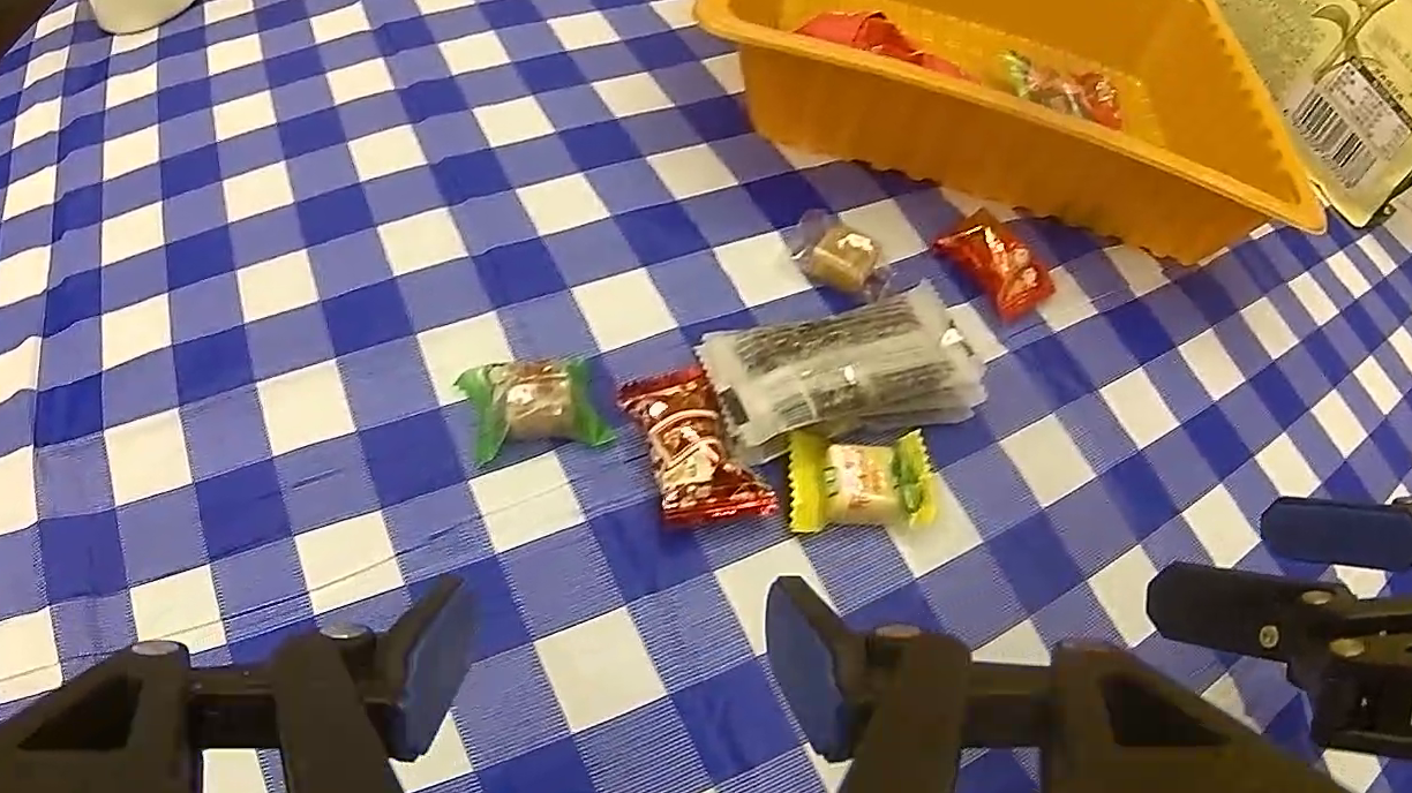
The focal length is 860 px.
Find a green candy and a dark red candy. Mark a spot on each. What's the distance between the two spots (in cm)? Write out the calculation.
Green candy: pixel (534, 401), depth ~ 25.6 cm
Dark red candy: pixel (696, 451), depth ~ 24.5 cm
Offset across the image ~ 4.9 cm
Depth offset = 25.6 - 24.5 = 1.1 cm
Straight-line distance = sqrt(offset across the image**2 + depth offset**2) = sqrt(4.9**2 + 1.1**2) = 5.0 cm
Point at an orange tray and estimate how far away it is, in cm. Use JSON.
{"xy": [921, 140], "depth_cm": 31.8}
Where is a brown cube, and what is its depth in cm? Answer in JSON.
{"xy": [840, 251], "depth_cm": 29.9}
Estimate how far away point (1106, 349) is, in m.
0.297
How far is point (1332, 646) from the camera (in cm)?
11.6
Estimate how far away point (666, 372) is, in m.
0.276
